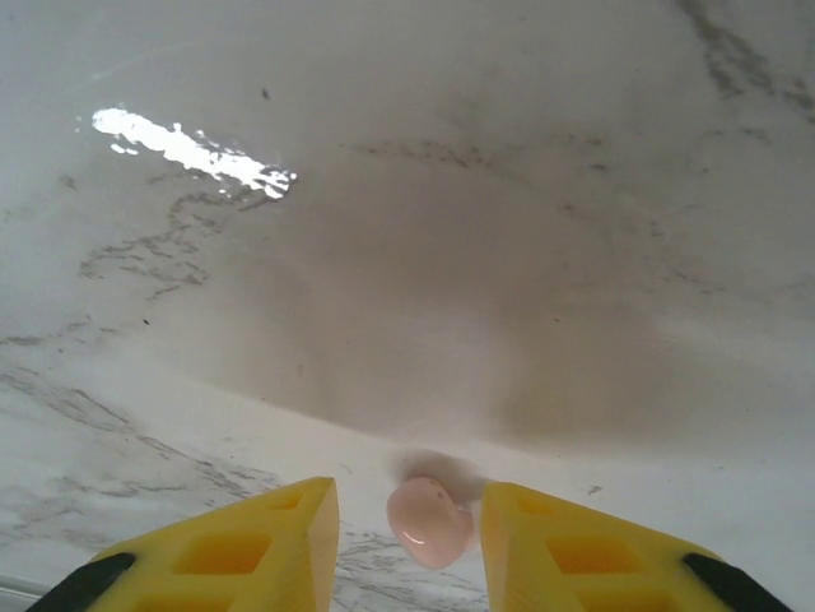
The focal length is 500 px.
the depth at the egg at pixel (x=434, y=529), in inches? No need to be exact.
About 4 inches
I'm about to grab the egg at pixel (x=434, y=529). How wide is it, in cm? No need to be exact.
About 2 centimetres
